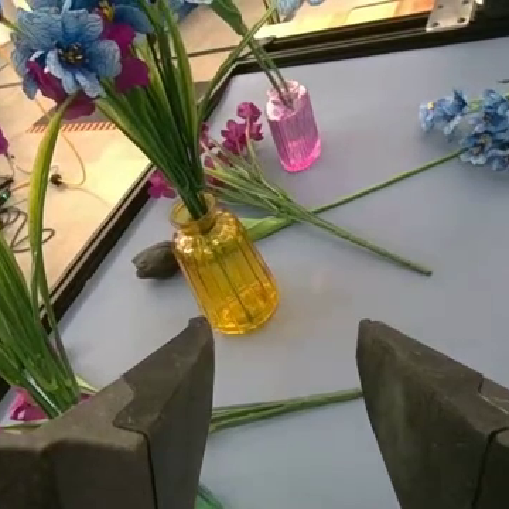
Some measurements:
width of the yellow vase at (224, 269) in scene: 5.6 cm
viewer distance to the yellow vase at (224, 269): 33.3 cm
